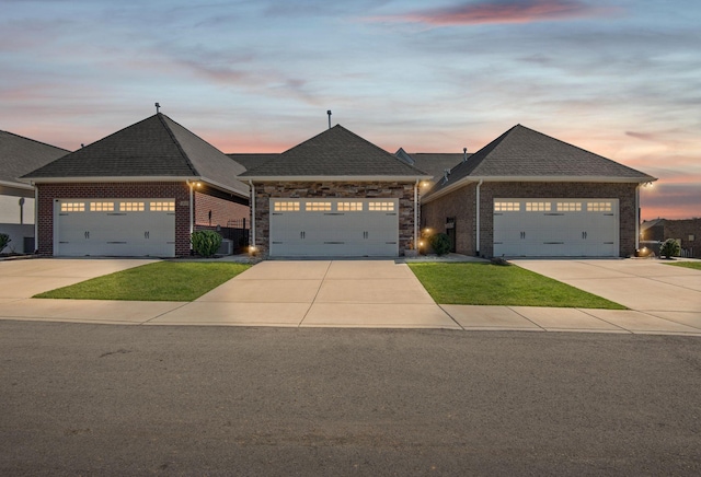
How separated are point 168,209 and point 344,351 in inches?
620

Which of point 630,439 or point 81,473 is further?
point 630,439

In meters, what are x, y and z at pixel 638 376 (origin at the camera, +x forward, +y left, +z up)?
(5.34, -3.37, -1.63)

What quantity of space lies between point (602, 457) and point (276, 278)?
11.6 meters

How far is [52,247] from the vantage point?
66.2ft

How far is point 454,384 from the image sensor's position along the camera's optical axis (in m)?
5.06

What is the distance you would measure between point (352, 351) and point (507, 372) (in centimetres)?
208

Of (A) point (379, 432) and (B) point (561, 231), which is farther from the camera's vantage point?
(B) point (561, 231)

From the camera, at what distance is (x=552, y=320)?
8.66 m

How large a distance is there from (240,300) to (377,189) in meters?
10.3

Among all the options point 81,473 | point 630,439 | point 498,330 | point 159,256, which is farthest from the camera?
point 159,256

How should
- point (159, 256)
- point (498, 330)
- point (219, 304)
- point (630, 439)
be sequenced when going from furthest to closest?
1. point (159, 256)
2. point (219, 304)
3. point (498, 330)
4. point (630, 439)

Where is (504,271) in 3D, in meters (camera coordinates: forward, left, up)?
(14.93, -5.05, -1.10)

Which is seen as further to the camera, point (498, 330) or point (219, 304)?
point (219, 304)

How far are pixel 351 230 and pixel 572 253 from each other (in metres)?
9.71

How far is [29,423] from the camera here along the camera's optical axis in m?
3.96

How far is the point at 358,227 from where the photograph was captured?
19.8 metres

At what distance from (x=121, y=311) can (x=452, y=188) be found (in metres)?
17.0

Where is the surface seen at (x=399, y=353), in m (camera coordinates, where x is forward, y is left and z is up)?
(6.31, -0.68, -1.60)

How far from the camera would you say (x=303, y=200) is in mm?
19875

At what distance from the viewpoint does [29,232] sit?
23.7 metres

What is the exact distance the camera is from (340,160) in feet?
67.5

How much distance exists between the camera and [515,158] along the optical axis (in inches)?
824
